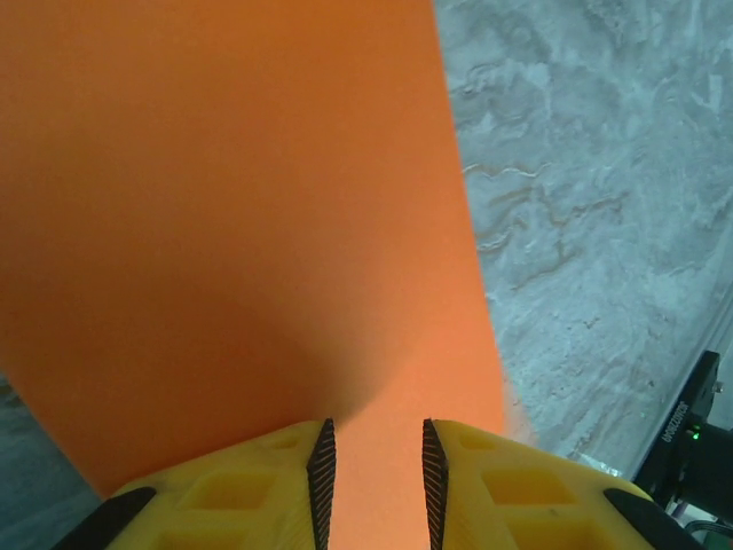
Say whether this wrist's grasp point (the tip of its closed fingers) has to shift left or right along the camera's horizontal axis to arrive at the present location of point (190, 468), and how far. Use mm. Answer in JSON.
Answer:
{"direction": "left", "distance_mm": 29}

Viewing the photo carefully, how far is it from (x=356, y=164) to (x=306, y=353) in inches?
1.50

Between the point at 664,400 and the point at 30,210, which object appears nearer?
the point at 30,210

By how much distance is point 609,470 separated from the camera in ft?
0.844

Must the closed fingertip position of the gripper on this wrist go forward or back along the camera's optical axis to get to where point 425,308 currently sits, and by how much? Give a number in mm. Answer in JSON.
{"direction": "forward", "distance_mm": 18}

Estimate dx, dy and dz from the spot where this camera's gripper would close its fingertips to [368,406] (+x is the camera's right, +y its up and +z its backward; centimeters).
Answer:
(-0.2, 0.5, -1.1)

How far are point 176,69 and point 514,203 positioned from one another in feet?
0.316

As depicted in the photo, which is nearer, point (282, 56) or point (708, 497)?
point (282, 56)

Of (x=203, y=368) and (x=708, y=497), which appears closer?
(x=203, y=368)

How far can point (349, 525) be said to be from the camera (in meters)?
0.108

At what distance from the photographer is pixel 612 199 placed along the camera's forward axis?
0.179 metres

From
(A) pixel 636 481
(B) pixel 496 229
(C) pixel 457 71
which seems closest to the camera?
(C) pixel 457 71

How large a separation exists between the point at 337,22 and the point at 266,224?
0.038 m

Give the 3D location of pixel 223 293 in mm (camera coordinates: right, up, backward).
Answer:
(-24, -3, -74)

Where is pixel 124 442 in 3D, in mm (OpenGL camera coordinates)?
(-38, -25, -68)

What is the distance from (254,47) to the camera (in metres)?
0.069

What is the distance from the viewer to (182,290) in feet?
0.227

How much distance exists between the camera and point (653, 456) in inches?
12.65

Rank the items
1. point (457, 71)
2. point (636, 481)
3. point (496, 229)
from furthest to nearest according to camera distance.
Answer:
point (636, 481), point (496, 229), point (457, 71)

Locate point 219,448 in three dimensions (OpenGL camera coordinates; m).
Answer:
(-0.027, -0.031, -0.079)

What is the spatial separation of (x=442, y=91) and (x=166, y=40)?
5.9cm

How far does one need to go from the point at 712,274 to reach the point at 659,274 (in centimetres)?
14.9

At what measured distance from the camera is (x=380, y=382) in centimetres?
10.5

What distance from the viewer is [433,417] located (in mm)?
123

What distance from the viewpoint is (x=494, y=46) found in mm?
109

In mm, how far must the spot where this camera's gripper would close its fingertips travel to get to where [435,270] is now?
43

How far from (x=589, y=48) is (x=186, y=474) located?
0.160 metres
